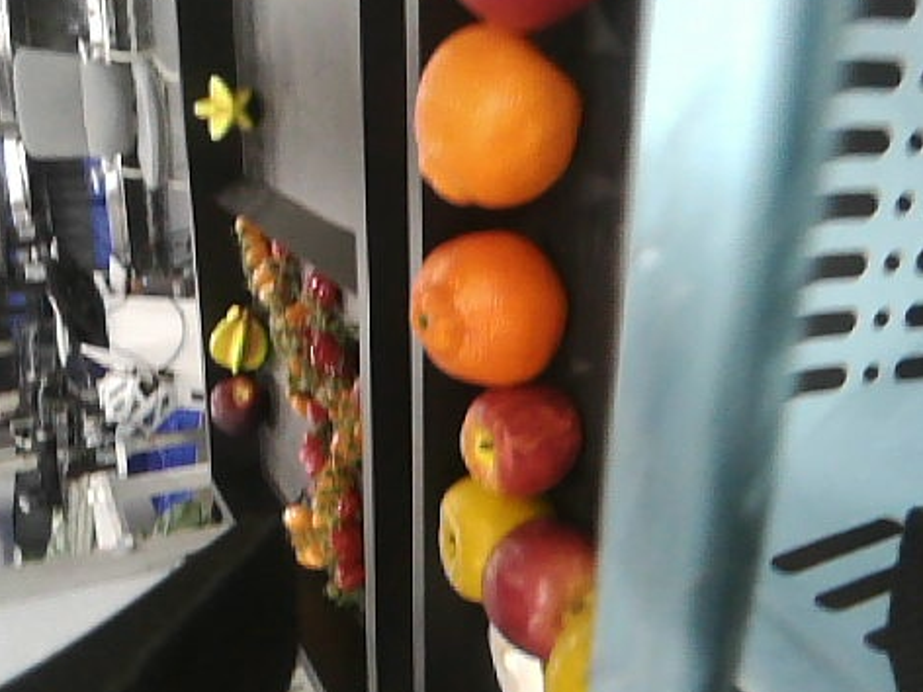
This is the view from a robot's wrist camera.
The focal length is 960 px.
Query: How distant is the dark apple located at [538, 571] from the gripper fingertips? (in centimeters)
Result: 43.0 cm
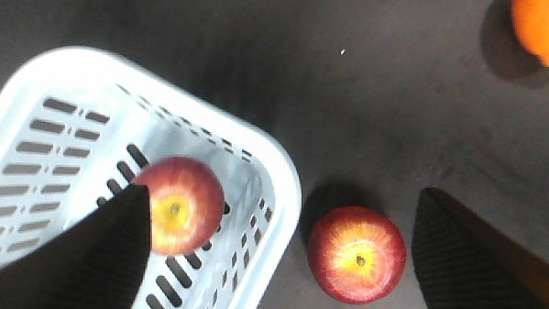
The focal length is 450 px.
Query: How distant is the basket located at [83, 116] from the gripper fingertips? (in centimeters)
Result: 27.3 cm
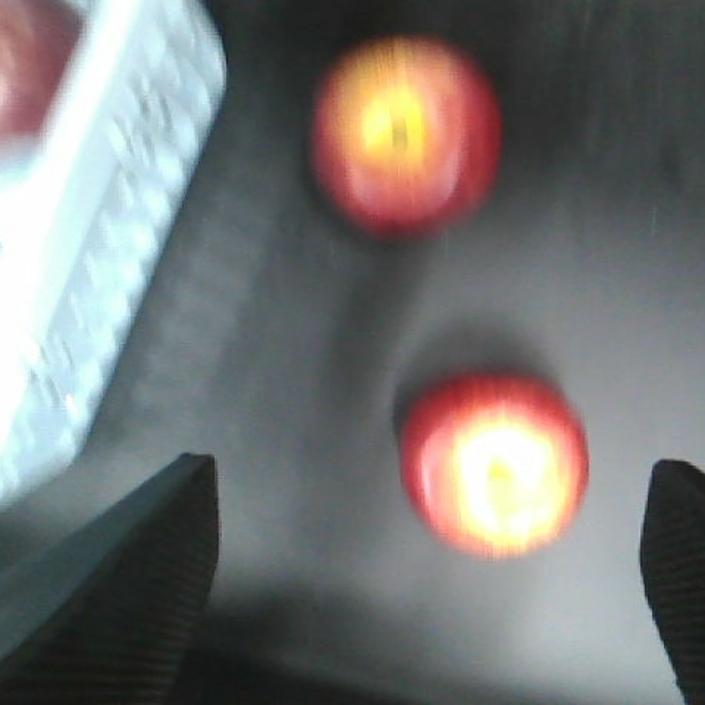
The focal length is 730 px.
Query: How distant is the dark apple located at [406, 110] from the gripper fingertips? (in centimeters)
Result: 19.5 cm
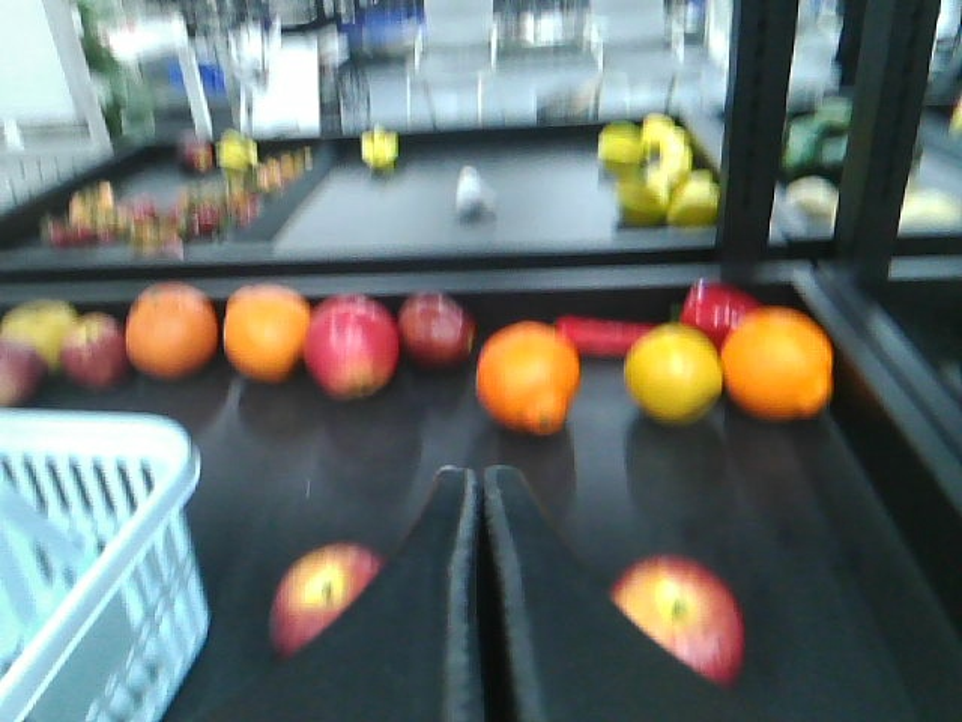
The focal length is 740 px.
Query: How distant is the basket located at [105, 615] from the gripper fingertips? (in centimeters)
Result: 32.8 cm
